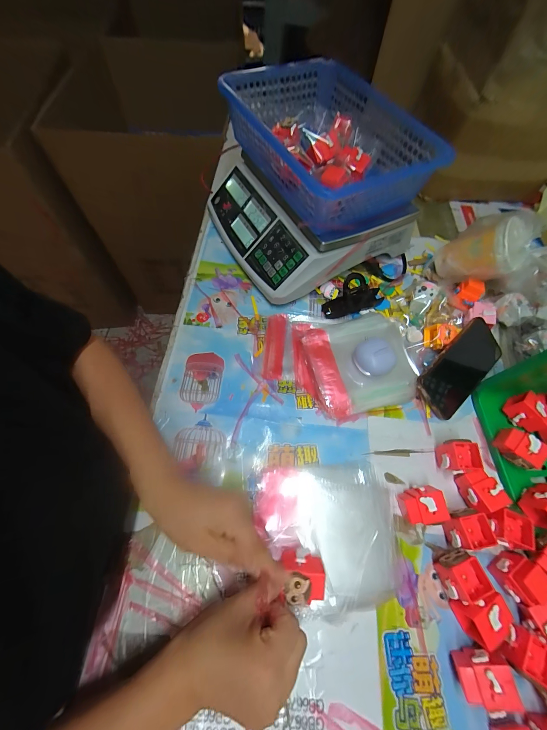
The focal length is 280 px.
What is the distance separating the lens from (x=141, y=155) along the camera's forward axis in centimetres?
69.9

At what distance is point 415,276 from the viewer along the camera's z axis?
0.519 m

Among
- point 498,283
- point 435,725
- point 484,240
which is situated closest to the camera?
point 435,725

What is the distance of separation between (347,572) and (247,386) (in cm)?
25.4

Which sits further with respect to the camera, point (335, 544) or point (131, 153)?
point (131, 153)

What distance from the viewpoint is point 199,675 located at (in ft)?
0.740

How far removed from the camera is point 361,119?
1.484ft

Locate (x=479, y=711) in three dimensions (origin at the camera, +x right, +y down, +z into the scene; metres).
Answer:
(0.208, 0.351, 0.282)

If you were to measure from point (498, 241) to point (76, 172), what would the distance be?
3.463 ft

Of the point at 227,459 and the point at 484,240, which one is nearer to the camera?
the point at 227,459

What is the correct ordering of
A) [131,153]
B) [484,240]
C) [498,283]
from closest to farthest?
1. [484,240]
2. [498,283]
3. [131,153]

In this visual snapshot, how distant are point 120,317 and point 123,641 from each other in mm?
1233

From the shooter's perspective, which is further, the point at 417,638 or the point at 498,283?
the point at 498,283

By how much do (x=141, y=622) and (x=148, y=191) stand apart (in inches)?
38.54

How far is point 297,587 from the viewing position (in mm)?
270

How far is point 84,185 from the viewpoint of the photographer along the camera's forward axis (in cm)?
84.3

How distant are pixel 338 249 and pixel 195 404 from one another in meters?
0.309

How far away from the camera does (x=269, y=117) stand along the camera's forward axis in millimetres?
490

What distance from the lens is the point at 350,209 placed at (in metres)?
0.371

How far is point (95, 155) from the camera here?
742 mm

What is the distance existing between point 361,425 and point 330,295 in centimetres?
22.4

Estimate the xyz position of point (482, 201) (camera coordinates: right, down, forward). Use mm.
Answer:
(463, -362, 617)

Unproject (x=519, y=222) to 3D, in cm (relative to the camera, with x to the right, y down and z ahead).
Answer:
(35.4, -20.5, 40.0)
